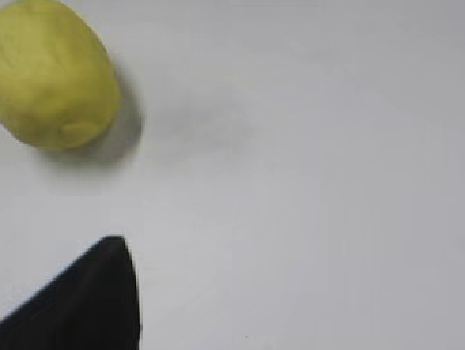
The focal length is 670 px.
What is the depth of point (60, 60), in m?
0.32
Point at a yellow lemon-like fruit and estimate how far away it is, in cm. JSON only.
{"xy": [49, 72], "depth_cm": 31.4}
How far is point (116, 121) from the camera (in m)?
0.37
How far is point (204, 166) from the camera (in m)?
0.35
